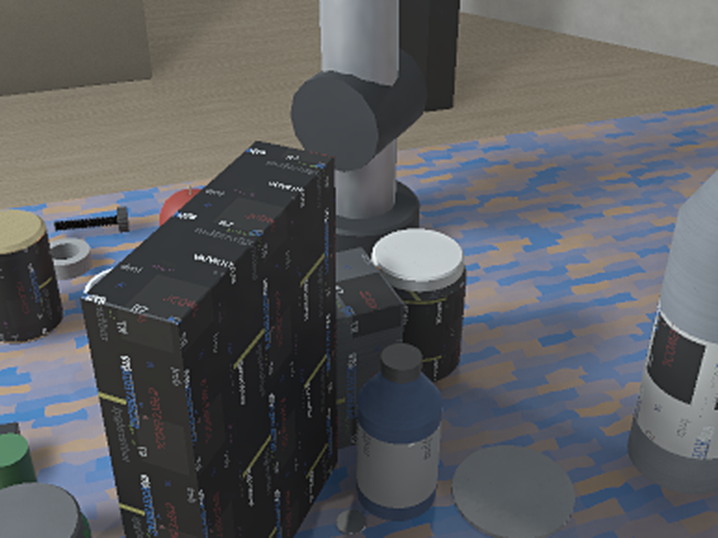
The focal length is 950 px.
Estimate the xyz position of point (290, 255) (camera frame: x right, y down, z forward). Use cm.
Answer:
(-4.3, -0.9, 60.2)

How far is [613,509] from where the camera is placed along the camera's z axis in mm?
758

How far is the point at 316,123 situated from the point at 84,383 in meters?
0.344

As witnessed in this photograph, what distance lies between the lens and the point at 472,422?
2.755ft

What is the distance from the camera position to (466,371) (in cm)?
89.5

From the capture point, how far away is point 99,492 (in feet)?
2.540

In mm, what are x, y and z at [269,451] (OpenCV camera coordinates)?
(-60, 123, 647)

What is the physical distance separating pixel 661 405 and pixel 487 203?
458 millimetres

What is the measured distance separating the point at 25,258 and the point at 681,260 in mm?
572

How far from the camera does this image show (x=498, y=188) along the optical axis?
1182 mm

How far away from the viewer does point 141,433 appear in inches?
21.50

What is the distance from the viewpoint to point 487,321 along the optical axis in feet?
3.143

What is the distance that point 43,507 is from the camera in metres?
0.618

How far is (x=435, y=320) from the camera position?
2.730ft

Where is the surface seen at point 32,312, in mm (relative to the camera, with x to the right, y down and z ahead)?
(-306, 41, 910)

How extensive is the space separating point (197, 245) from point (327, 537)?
29.9 cm
